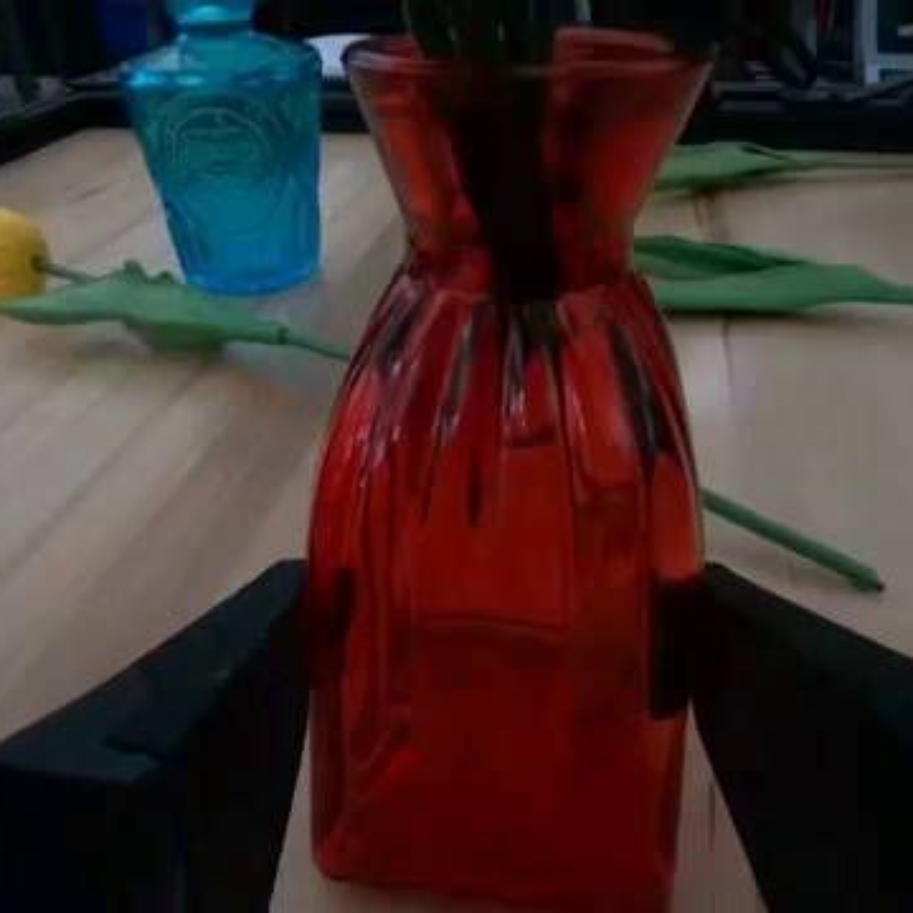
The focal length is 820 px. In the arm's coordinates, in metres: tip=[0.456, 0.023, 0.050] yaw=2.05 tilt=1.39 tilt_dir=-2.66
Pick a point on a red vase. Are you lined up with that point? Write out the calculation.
Red vase: at (495, 511)
Where the gripper would land, going straight down: (512, 606)
Gap right in the image ≈ -0.003 m
Gap up in the image ≈ -0.006 m, ignoring height (the point only appears above the landing spot because of the viewpoint)
Image right, in the arm's axes = (cos(yaw), sin(yaw)) = (cos(2.05), sin(2.05)) = (-0.461, 0.887)
Image up, in the arm's axes = (-sin(yaw), cos(yaw)) = (-0.887, -0.461)
Move = gap right × image right + gap up × image up = -0.003 × (-0.461, 0.887) + (-0.006) × (-0.887, -0.461) = (0.007, 0.000) m
Goal = tip + move = (0.456, 0.023) + (0.007, 0.000) = (0.463, 0.023) m
Length of the move = √(0.007² + 0.000²) = 0.007 m
Lined up (within 0.02 m)? 0.007 < 0.02, so yes
